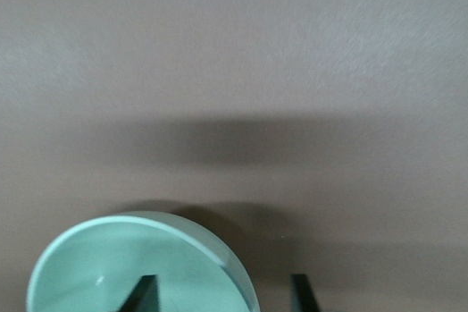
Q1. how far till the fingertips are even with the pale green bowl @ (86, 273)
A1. 2.3 inches

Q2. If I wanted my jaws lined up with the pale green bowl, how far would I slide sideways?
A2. left 3.7 inches

